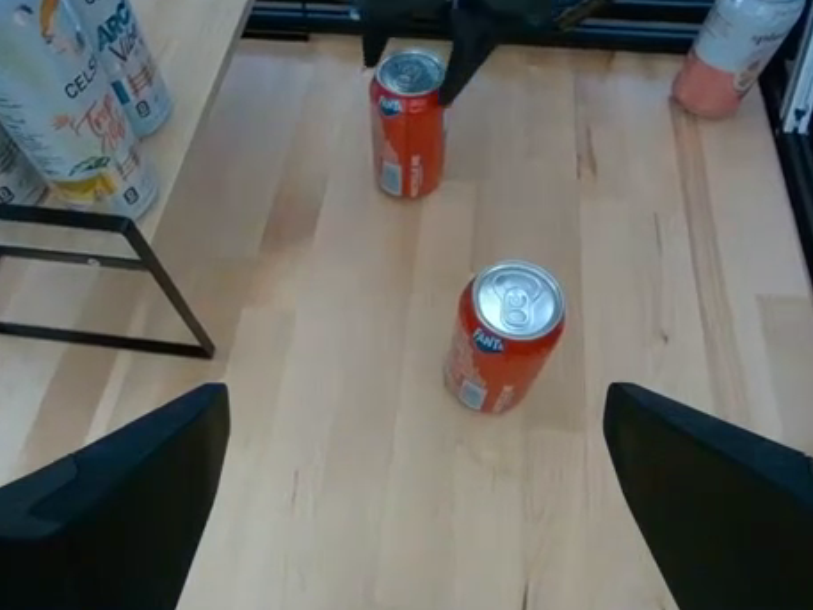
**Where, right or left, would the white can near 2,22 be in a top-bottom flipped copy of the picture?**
left

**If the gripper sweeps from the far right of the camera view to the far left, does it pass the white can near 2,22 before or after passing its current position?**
after

